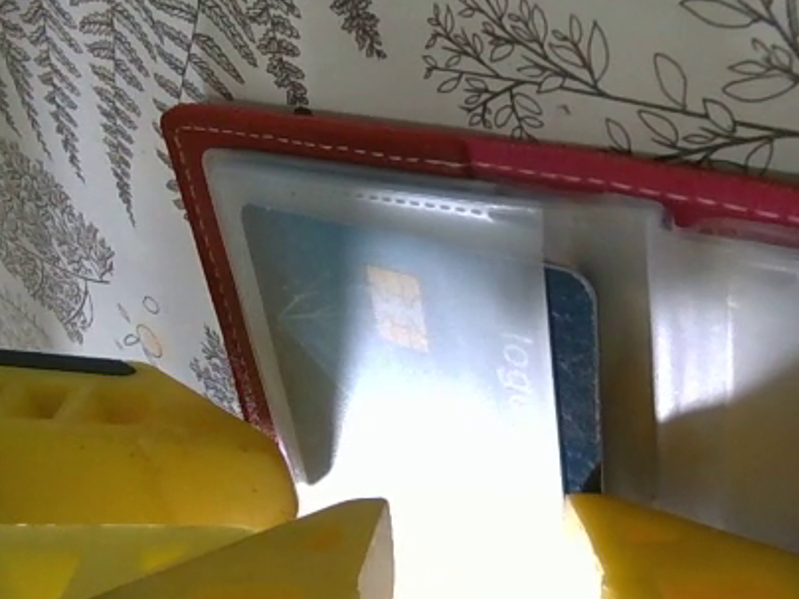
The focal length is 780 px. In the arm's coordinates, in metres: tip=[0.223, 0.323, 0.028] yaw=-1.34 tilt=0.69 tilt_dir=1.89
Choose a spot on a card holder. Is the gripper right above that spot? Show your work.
Card holder: pixel (424, 149)
Where the gripper would land: (521, 490)
Error right in the picture ~ -0.018 m
Error up in the picture ~ 0.041 m
Picture right, in the arm's axes = (cos(yaw), sin(yaw)) = (cos(-1.34), sin(-1.34)) = (0.229, -0.973)
Picture up, in the arm's axes = (-sin(yaw), cos(yaw)) = (0.973, 0.229)
Move = error right * picture right + error up * picture up = -0.018 * (0.229, -0.973) + 0.041 * (0.973, 0.229) = (0.036, 0.027) m
Goal = tip + move = (0.223, 0.323) + (0.036, 0.027) = (0.259, 0.350) m
Length of the move = sqrt(0.036**2 + 0.027**2) = 0.045 m
Lined up (within 0.02 m)? 0.045 >= 0.02, so no
